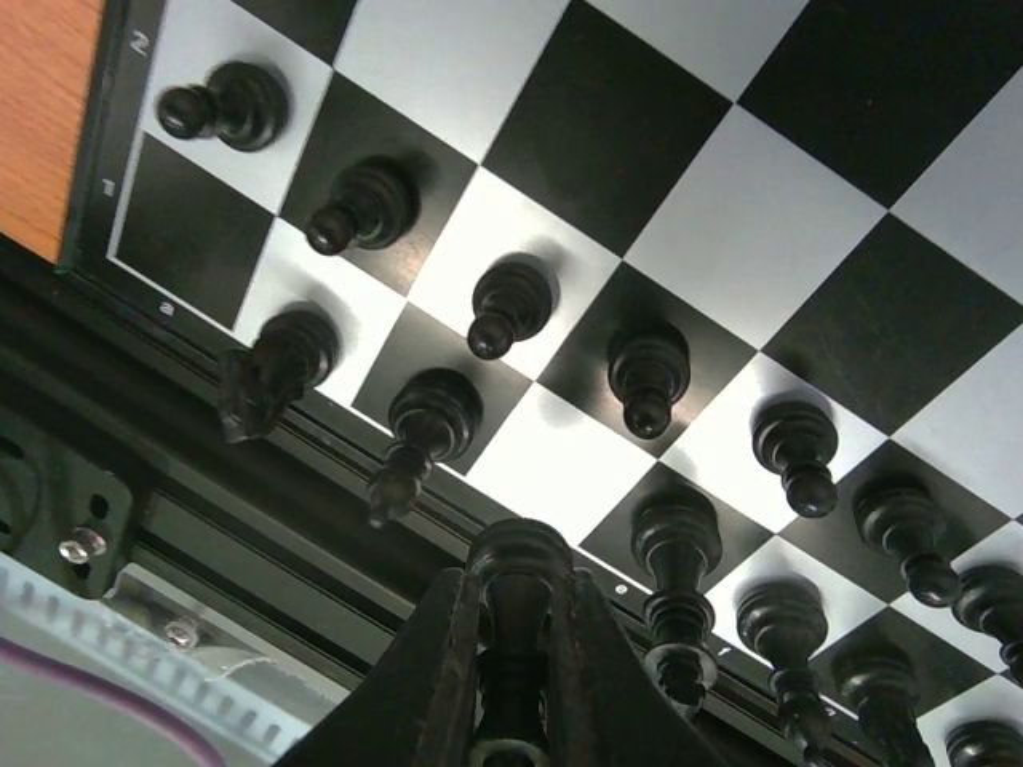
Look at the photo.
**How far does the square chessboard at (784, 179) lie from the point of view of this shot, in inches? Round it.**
4

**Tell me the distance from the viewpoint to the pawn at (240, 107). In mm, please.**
110

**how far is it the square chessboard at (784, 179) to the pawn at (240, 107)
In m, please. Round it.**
0.10

